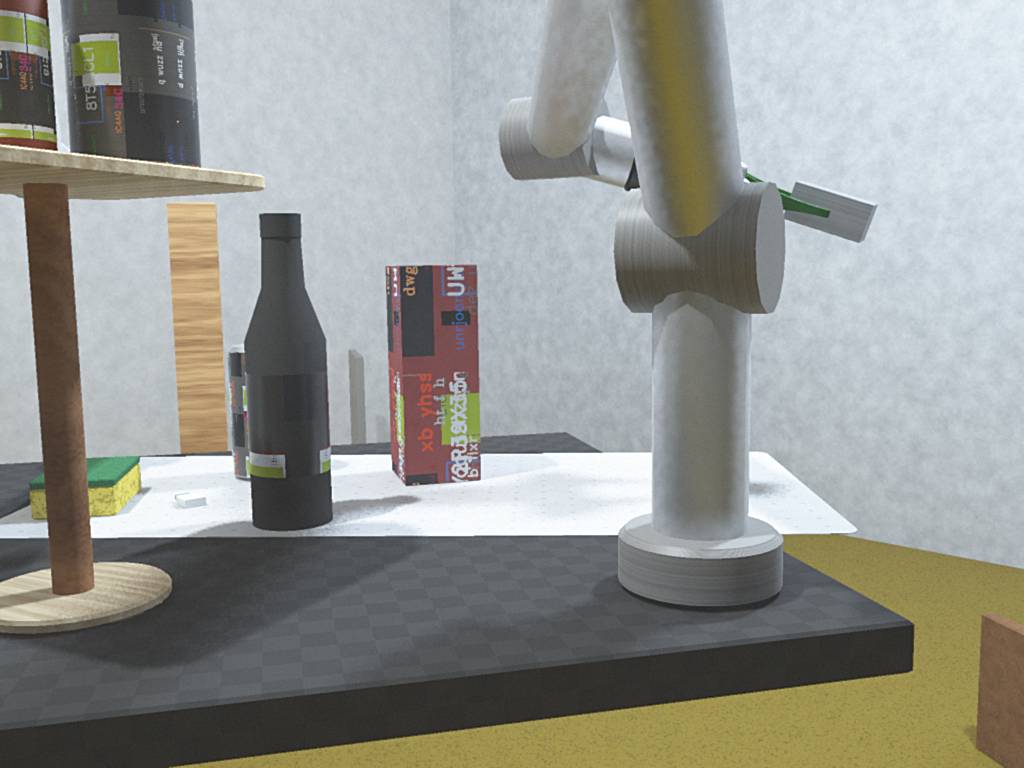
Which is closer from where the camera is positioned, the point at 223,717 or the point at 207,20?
the point at 223,717

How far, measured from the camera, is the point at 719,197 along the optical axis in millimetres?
513

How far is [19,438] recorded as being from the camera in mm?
3674

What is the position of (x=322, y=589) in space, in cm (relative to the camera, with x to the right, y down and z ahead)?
(-11.4, 12.3, 58.3)

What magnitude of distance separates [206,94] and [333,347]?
1.268 m

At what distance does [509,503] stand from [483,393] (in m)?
4.366

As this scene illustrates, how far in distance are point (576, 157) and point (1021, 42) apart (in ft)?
9.896

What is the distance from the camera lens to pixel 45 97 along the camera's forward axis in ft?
1.730

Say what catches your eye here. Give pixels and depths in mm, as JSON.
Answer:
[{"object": "box", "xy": [433, 373], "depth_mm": 848}, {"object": "plug", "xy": [190, 500], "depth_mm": 785}]

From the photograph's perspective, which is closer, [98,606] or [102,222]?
[98,606]

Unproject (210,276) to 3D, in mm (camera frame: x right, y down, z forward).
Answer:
(-667, -238, 2149)

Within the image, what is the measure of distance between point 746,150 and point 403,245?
5.976ft

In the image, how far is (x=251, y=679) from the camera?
45.6 cm

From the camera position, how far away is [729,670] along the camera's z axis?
0.494m

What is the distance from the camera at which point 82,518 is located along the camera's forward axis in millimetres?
555

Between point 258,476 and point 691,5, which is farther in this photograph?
point 258,476

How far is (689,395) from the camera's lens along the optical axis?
1.776 feet

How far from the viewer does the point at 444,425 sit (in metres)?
0.856
